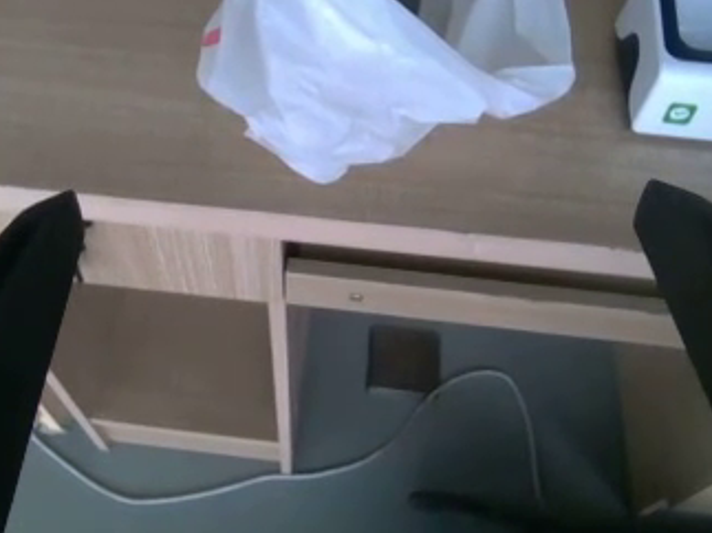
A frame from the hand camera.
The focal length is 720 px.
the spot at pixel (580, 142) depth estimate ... 510 mm
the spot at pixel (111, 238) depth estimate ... 513 mm
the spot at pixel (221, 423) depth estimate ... 1007 mm
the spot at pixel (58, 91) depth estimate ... 498 mm
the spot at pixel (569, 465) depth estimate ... 1129 mm
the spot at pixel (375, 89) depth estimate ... 376 mm
